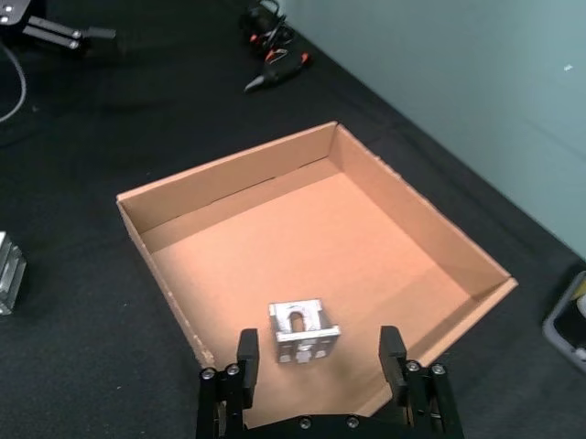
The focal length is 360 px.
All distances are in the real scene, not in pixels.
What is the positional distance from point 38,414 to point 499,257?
0.352 m

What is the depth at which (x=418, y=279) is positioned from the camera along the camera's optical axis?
287 mm

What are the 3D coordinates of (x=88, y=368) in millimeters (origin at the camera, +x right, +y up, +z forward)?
(-120, -88, 211)

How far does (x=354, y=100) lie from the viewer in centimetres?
44.3

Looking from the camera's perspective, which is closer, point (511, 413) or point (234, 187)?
point (511, 413)

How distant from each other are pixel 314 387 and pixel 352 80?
0.388 m

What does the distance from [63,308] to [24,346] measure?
1.10 inches

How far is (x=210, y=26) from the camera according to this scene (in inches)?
20.09

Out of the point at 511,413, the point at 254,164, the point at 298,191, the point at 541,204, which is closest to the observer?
the point at 511,413

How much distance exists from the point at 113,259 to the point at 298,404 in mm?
162

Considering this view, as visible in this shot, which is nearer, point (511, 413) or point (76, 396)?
point (76, 396)

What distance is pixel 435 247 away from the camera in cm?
29.6

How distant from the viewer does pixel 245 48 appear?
485 millimetres

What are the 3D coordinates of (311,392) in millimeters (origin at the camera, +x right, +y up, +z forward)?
(12, -107, 221)

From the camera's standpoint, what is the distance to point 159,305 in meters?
0.241

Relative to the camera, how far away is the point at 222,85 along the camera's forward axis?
16.58 inches

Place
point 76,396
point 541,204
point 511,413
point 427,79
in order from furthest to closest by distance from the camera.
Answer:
point 427,79 > point 541,204 > point 511,413 > point 76,396

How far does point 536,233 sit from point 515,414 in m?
0.181

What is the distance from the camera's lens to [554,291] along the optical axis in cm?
30.3

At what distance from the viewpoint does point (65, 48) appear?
0.263m

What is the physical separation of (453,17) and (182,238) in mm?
616

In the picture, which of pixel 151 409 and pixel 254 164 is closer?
pixel 151 409

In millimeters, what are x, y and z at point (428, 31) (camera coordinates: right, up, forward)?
(252, 351, 665)
